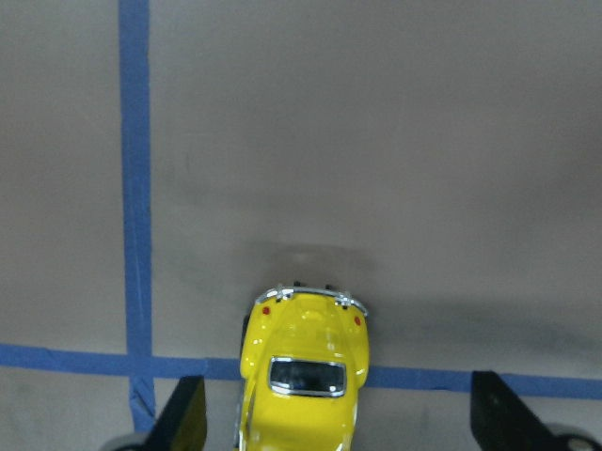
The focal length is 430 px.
Q1. How far away does the spot at pixel <108, 310> sit from the point where this was shot? Report lengths in mm. A rough figure will do.
A1. 172 millimeters.

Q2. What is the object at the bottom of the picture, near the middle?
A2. It is a yellow toy car.

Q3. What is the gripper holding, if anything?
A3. The gripper is not holding anything; its fingers are open.

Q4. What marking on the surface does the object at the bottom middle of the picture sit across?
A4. It sits across the blue line that runs from left to right.

Q5. How far is the yellow beetle car at <304, 377> from where the picture was taken? Report lengths in mm. A rough figure will do.
A5. 147 millimeters.

